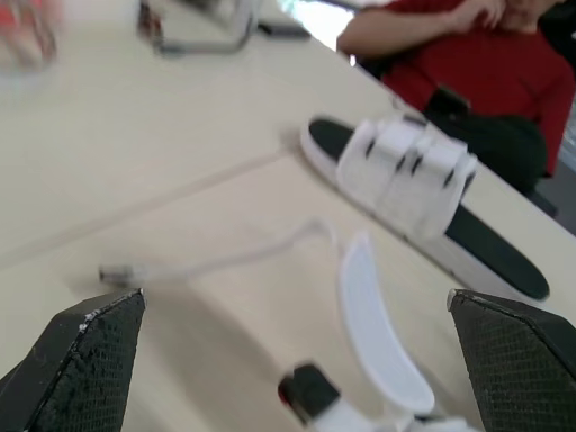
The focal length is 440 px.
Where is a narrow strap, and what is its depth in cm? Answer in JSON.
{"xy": [343, 424], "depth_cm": 14.4}
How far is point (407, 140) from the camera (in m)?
0.362
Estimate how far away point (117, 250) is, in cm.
23.0
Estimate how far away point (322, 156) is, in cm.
38.4
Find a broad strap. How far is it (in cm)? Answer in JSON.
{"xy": [383, 322], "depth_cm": 19.0}
